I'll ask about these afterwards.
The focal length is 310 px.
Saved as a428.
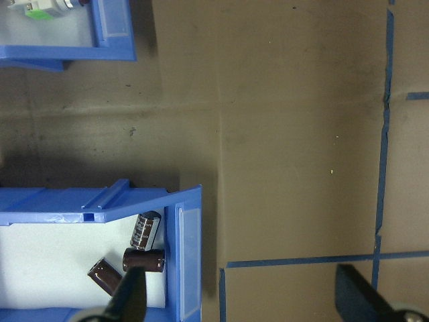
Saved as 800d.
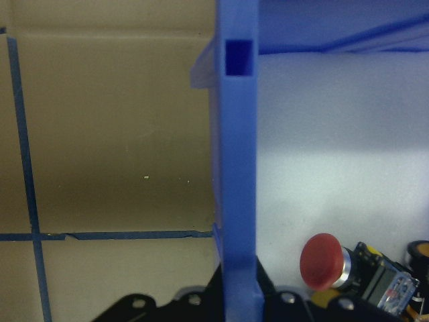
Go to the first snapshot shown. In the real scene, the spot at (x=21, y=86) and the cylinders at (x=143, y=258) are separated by 281 mm, point to point.
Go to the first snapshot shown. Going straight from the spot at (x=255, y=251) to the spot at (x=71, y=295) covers 273 mm.
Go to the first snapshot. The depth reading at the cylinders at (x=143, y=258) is 410 mm.
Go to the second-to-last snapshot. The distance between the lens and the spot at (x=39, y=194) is 403 mm.
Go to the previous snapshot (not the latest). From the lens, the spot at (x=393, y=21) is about 409 mm away.
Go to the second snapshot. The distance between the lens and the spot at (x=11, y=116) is 351 mm.
